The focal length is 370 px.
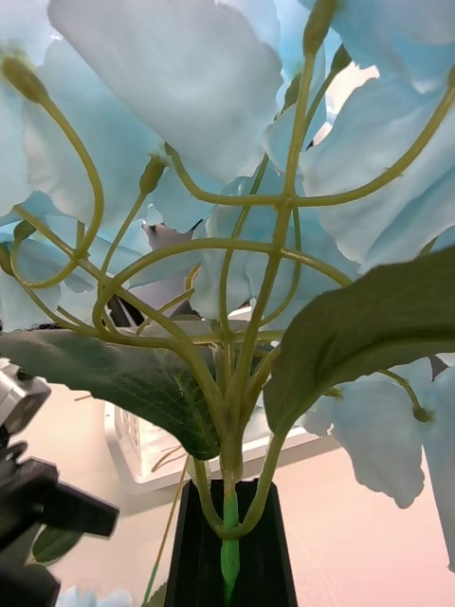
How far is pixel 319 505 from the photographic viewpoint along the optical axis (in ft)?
1.637

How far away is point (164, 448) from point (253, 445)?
152 millimetres

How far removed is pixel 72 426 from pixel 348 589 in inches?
20.37

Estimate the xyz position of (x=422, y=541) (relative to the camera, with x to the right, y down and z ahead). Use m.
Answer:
(0.240, 0.284, 0.442)

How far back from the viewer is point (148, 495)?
549 mm

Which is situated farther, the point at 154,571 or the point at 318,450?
the point at 318,450

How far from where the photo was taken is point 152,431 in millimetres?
645

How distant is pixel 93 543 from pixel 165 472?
128mm

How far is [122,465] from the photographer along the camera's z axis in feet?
1.697

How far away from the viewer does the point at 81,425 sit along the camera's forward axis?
27.37 inches

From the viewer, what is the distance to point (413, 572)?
416mm

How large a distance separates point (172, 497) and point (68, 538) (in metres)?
0.148

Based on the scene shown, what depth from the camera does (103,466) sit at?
60.7 centimetres

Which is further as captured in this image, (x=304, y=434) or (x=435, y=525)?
(x=304, y=434)

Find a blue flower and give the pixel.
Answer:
[228, 191]

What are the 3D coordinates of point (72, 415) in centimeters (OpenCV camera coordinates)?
(-29.3, 21.6, 72.2)

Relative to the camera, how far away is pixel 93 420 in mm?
704
